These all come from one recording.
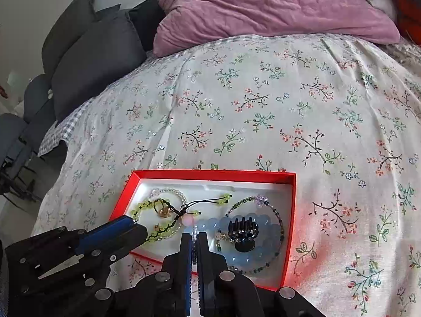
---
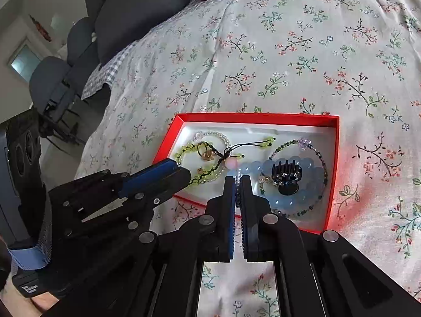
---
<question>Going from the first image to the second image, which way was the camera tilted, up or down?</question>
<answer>down</answer>
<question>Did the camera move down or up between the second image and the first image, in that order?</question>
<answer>up</answer>
